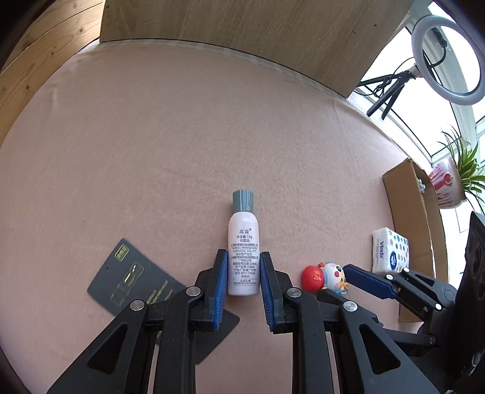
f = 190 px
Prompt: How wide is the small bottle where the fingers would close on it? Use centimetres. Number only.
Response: 2.0

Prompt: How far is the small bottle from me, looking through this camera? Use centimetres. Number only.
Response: 11.9

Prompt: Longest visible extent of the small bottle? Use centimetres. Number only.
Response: 7.4

